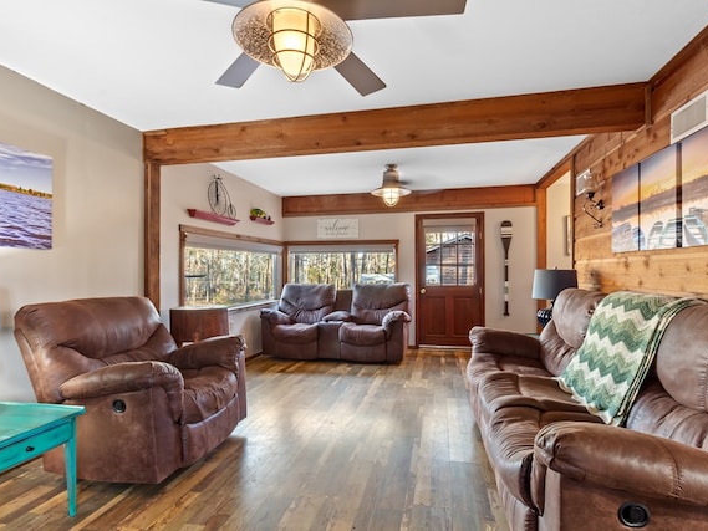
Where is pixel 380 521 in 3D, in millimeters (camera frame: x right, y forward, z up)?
(120, 1990, -1193)

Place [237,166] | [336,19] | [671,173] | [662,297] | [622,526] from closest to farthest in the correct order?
[622,526] → [336,19] → [662,297] → [671,173] → [237,166]

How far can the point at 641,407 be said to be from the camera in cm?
190

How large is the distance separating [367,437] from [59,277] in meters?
2.39

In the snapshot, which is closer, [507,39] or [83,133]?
[507,39]

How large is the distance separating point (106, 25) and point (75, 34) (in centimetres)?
22

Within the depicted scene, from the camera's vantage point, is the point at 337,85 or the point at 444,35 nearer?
the point at 444,35

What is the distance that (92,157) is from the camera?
3173mm

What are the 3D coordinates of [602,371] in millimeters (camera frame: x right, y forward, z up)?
(1278, 2221, -544)

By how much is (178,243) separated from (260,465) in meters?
2.54

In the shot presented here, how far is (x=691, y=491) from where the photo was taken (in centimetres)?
117

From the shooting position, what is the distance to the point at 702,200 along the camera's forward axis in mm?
2209

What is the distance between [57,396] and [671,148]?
148 inches

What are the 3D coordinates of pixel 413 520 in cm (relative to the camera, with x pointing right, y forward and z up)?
(28, 200, -119)

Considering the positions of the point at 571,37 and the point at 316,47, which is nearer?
the point at 316,47

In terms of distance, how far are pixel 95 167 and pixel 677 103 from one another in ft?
12.8

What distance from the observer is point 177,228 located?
4.22m

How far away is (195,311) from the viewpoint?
12.2ft

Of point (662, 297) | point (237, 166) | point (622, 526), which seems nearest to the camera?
point (622, 526)

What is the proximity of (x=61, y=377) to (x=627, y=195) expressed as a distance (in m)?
3.79

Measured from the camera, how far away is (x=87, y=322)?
262 cm

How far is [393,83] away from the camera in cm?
279

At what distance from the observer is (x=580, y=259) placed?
13.8ft
